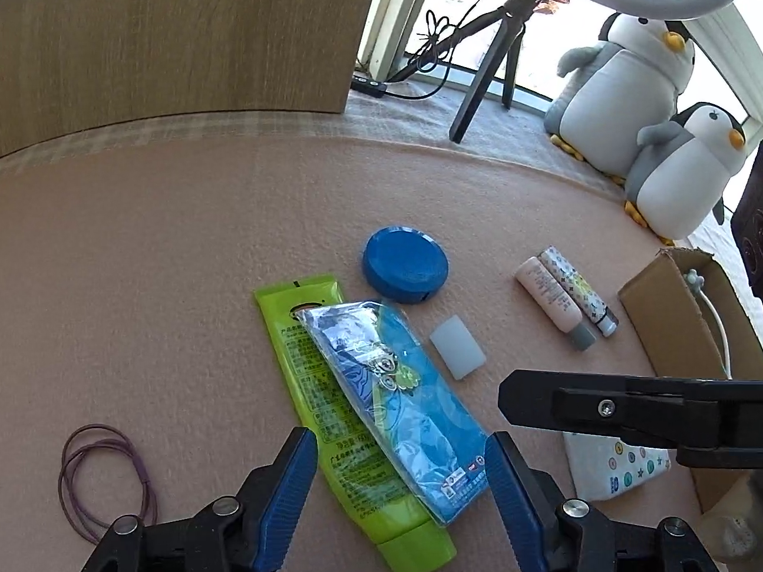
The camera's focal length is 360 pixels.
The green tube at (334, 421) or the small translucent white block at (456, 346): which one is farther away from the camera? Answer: The small translucent white block.
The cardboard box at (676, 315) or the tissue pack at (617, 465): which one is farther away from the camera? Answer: The cardboard box.
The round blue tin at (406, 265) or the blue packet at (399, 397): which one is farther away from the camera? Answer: The round blue tin.
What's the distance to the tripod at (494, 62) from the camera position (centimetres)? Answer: About 27.6 centimetres.
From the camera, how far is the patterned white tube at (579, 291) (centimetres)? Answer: About 24.8 centimetres.
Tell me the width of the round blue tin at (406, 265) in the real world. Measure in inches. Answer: About 2.0 inches.
